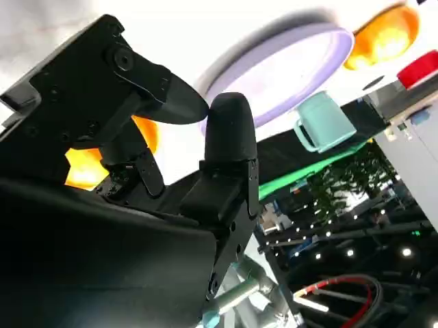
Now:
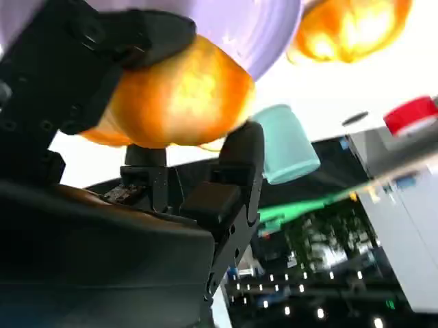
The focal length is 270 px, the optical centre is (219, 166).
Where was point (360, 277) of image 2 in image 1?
[383, 213]
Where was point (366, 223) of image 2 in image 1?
[384, 162]
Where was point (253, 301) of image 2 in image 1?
[284, 253]
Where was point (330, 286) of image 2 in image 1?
[355, 227]
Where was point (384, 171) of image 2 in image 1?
[398, 112]
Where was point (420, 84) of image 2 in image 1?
[427, 46]
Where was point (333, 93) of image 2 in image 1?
[358, 73]
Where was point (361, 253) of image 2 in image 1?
[382, 190]
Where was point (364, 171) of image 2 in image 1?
[380, 117]
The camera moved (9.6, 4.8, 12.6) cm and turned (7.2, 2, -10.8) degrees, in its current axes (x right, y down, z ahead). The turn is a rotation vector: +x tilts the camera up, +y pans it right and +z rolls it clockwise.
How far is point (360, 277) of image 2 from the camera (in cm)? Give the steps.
Match in image 1: (383, 213)
Lens distortion: small
With the camera's turn undone = (383, 213) rotated by (-7.2, -2, 10.8) degrees = (361, 277)
Parallax in x = 361 - 360 = 1 px, too small to triangulate
Estimated depth ≈ 369.6 cm
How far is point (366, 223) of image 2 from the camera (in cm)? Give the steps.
Match in image 1: (384, 162)
Lens distortion: small
With the camera's turn undone = (384, 162) rotated by (-7.2, -2, 10.8) degrees = (368, 226)
Parallax in y = 226 - 223 = 3 px, too small to triangulate
Estimated depth ≈ 348.5 cm
